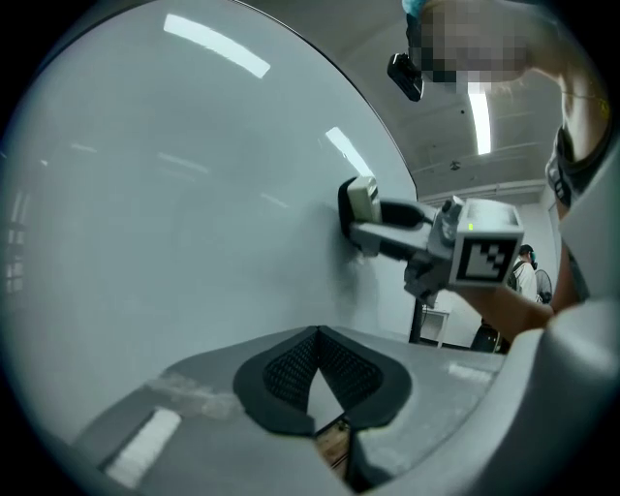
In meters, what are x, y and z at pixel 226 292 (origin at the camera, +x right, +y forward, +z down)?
(-0.075, 0.115, 0.037)

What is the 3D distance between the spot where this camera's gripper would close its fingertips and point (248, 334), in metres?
0.075

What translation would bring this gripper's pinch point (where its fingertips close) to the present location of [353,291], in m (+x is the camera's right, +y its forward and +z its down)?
(0.059, 0.121, 0.015)

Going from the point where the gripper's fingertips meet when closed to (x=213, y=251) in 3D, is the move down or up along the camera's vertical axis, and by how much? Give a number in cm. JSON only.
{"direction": "up", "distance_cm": 5.2}

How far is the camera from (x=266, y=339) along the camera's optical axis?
7.9 cm

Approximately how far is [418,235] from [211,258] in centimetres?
20.4

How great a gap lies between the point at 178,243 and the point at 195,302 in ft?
0.163

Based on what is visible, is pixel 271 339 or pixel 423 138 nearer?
pixel 271 339

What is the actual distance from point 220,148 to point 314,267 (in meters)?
0.167

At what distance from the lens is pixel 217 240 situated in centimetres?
11.3

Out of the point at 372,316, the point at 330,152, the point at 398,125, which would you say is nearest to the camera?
the point at 330,152

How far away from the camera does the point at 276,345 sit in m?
0.073

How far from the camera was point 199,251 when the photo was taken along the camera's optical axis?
103 mm

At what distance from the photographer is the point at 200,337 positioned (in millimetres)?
95

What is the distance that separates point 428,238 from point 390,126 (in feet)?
9.233

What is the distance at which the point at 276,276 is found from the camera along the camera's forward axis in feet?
0.478

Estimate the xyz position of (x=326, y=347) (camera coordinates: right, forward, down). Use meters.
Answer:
(0.010, 0.088, 0.066)

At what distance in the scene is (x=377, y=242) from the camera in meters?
0.158

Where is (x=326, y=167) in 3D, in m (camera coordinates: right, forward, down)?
(0.023, 0.209, -0.129)

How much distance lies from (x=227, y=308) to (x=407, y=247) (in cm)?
18.4

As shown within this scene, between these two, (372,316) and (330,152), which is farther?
(372,316)

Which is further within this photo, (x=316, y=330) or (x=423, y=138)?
(x=423, y=138)

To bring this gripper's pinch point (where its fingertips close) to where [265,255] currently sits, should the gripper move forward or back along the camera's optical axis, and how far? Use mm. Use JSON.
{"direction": "forward", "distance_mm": 30}

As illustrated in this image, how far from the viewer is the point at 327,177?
0.685 ft

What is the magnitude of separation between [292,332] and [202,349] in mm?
86

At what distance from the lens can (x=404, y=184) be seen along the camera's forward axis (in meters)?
0.559

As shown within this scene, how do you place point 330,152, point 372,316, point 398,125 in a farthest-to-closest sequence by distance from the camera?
1. point 398,125
2. point 372,316
3. point 330,152
